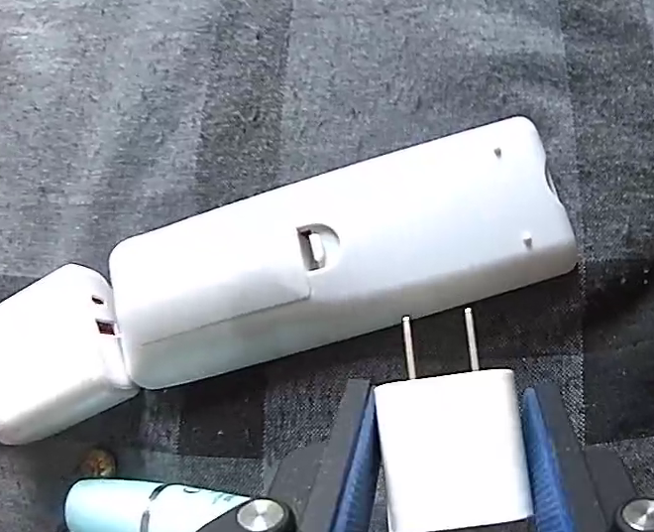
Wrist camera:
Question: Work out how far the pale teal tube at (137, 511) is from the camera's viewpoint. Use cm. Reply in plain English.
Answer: The depth at the pale teal tube at (137, 511) is 15.4 centimetres.

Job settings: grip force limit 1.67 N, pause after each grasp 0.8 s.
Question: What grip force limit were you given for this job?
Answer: The grip force limit is 1.67 N.

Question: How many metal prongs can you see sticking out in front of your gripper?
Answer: Two prongs

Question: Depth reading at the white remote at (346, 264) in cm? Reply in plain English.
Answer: The depth of the white remote at (346, 264) is 16.1 centimetres.

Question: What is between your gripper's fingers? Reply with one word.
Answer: Charger

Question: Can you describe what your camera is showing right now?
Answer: A gripper with blue pads holds a white two-prong charger over dark checked fabric, with a white remote-like device lying back up, another white block and a pale teal tube nearby.

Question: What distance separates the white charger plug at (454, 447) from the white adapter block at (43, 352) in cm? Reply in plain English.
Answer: The distance from the white charger plug at (454, 447) to the white adapter block at (43, 352) is 12.6 centimetres.

